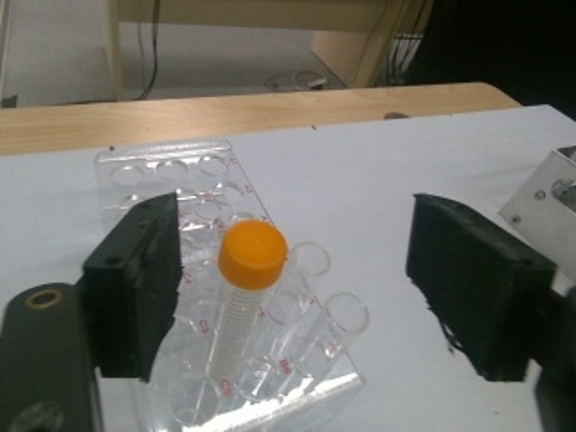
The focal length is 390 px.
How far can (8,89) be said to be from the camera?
1.415 m

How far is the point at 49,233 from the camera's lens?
0.802ft

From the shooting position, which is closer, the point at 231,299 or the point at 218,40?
the point at 231,299

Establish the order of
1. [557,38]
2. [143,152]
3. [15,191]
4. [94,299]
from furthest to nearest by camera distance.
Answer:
[557,38], [15,191], [143,152], [94,299]

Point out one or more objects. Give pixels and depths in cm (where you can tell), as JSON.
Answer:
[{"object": "orange-capped tube", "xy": [243, 301], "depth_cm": 12.6}, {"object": "clear rack", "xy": [170, 179]}]

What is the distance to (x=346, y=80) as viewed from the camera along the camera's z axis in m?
2.054

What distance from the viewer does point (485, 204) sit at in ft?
1.244

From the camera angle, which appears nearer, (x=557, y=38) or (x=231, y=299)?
(x=231, y=299)

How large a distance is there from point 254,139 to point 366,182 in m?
0.111

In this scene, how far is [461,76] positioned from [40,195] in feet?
4.555

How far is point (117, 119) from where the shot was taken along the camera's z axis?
0.377m

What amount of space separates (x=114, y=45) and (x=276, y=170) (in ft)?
4.355

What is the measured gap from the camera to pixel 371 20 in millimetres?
1687

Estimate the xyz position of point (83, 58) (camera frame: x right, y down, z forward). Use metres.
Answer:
(-0.928, -0.716, 1.695)

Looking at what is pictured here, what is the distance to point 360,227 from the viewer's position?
12.51 inches

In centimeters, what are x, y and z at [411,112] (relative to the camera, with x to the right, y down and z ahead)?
(15.9, -13.5, 52.4)

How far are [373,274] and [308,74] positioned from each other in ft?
6.409

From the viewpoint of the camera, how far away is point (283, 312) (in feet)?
0.543
